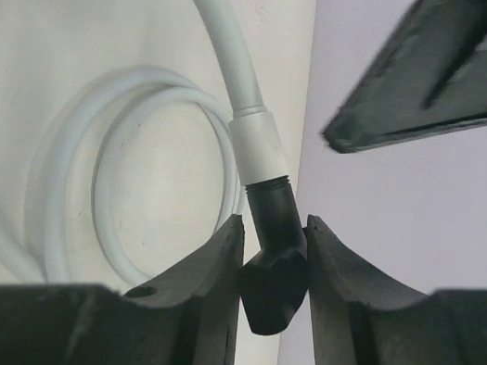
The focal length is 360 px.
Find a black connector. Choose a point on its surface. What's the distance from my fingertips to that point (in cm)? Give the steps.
Where the fingertips would meet: at (275, 223), depth ≈ 14.9 cm
Black connector: at (274, 278), depth ≈ 12.7 cm
Forward = object depth - fingertip depth = 12.7 - 14.9 = -2.2 cm
Right of the fingertips ≈ 0.0 cm
Down from the fingertips ≈ 1.7 cm
Distance = √(forward² + right² + down²) = √((-2.2)² + 0.0² + 1.7²) = 2.8 cm
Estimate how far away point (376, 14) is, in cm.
70.6
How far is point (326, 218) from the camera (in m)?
0.698
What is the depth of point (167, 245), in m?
0.381
